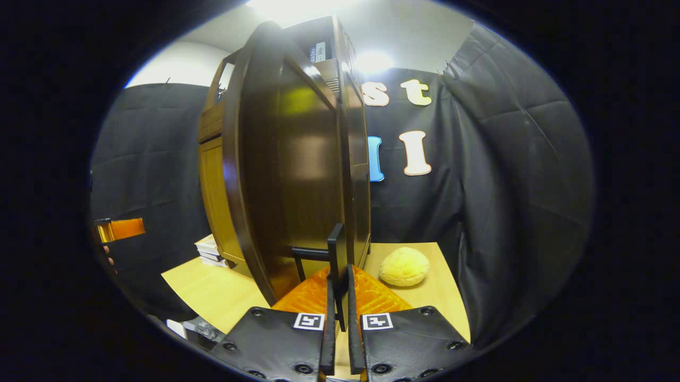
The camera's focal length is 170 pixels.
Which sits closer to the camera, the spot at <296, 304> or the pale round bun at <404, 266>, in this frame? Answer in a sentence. Of the spot at <296, 304> and the pale round bun at <404, 266>, the one in front from the camera's view is the spot at <296, 304>.
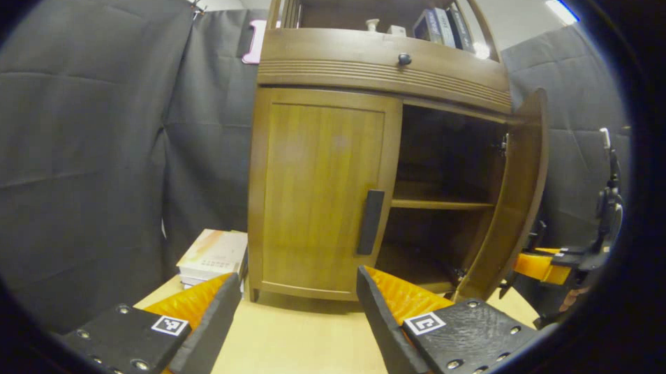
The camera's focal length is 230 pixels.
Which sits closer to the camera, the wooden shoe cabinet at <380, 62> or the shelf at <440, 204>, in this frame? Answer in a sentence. Of the wooden shoe cabinet at <380, 62> and the shelf at <440, 204>, the one in front from the camera's view is the wooden shoe cabinet.
